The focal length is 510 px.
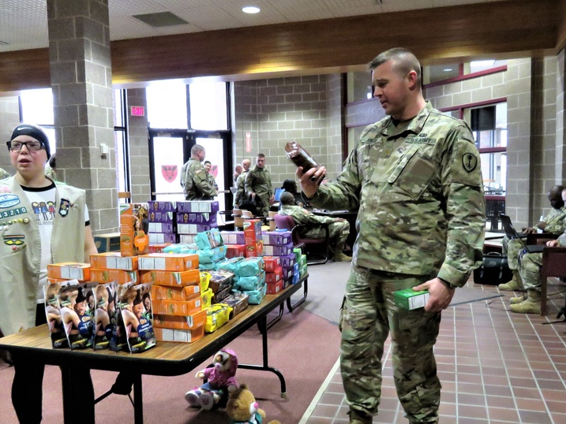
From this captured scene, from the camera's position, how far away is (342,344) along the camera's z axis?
2.22 metres

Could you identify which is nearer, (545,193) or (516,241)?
(516,241)

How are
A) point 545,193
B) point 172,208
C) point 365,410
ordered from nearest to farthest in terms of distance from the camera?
point 365,410
point 172,208
point 545,193

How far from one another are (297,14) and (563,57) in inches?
127

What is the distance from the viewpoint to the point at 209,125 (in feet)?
39.8

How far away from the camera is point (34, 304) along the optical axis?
7.69 ft

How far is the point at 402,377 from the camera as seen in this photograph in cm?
208

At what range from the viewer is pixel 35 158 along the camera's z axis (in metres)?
2.28

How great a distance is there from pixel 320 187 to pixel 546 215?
484cm

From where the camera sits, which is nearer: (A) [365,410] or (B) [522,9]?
(A) [365,410]

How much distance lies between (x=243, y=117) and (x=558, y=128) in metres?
7.43

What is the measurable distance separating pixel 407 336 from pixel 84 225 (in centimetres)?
160

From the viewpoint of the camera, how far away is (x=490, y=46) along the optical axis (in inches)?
238

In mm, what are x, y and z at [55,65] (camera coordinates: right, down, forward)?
(-2225, -1443, 5168)

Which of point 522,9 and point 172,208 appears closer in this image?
point 172,208

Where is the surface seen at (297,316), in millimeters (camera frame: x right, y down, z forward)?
(144, 985, 4763)

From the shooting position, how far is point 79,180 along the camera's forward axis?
5.18 meters

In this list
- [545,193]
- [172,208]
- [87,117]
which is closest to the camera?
[172,208]

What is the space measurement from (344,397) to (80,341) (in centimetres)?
171

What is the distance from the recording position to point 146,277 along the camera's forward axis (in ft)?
6.02

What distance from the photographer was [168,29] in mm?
7076

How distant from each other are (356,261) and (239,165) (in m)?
9.80

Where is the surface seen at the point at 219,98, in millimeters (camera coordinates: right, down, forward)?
(-1481, -2677, 12223)
